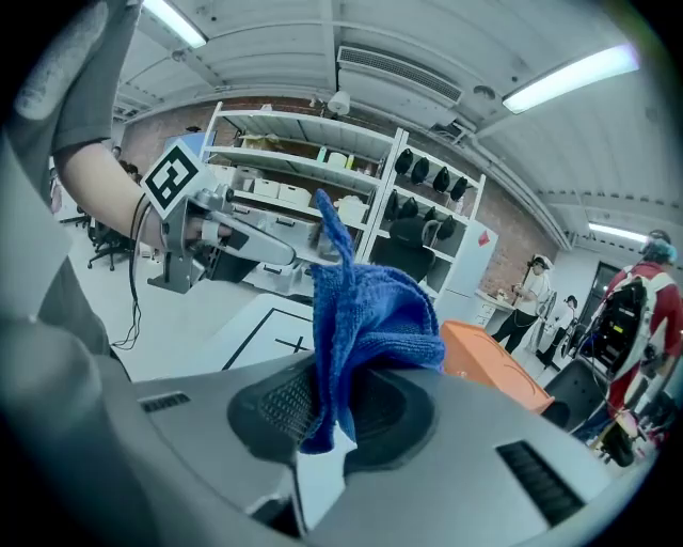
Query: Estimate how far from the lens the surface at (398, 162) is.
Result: That's 123 cm.
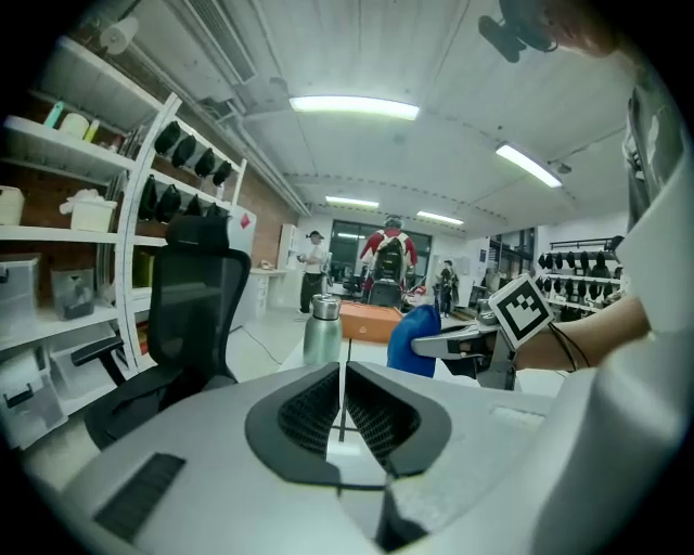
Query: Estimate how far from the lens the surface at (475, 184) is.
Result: That's 238 cm.
